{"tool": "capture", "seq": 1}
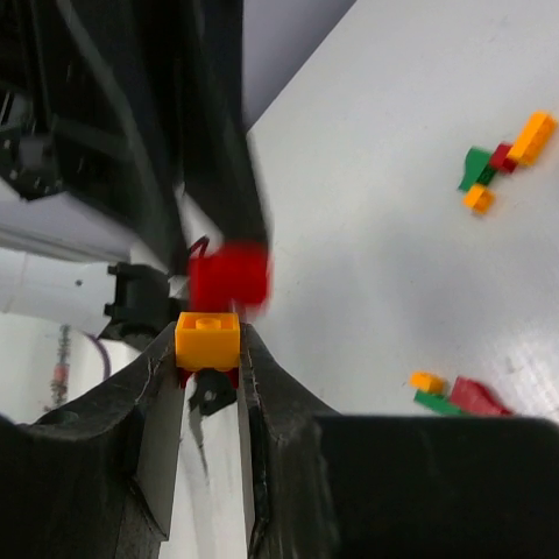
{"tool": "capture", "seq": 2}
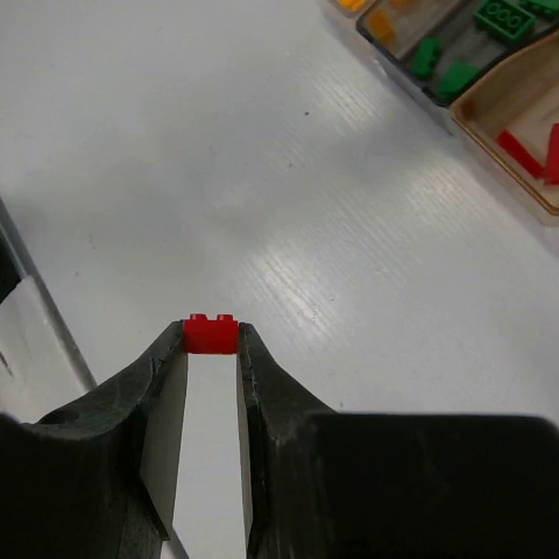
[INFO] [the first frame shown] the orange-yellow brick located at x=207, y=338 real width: 0.6 in
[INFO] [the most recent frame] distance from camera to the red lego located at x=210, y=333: 5.3 in
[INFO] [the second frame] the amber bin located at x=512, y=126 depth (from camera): 11.1 in
